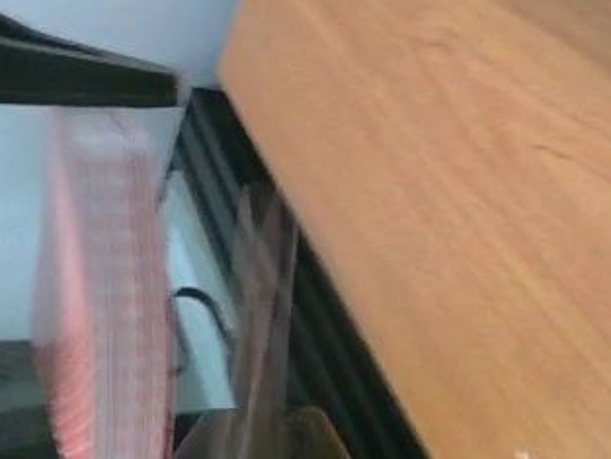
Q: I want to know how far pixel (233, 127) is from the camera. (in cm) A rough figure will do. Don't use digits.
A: fifty-one centimetres
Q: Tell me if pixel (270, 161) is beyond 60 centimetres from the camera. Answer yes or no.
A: no
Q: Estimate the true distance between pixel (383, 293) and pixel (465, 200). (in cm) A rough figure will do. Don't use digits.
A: six centimetres
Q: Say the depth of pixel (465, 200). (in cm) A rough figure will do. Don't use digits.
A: twenty-nine centimetres
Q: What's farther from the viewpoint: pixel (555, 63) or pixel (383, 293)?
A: pixel (383, 293)
